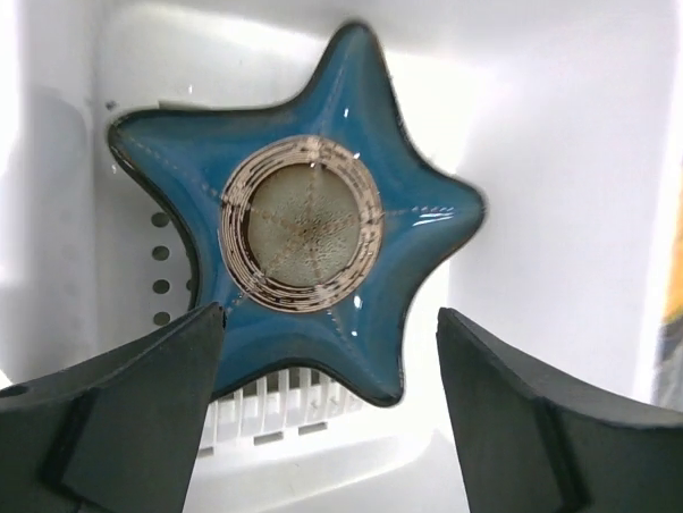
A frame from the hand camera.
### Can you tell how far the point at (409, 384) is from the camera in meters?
Somewhere near 0.339 m.

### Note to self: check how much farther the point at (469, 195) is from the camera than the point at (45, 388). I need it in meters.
The point at (469, 195) sits 0.211 m further back.

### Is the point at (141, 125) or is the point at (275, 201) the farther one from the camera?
the point at (275, 201)

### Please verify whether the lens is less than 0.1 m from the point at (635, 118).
no

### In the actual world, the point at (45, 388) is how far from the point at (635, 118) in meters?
approx 0.271 m

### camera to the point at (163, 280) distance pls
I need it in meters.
Close to 0.246 m.

